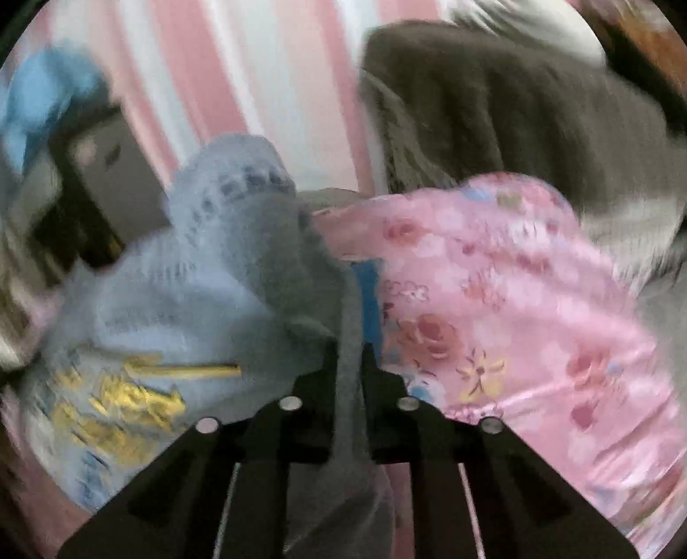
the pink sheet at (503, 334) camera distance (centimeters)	13.1
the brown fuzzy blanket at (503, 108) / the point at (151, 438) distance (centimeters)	35.9
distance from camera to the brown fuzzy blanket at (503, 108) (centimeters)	18.2
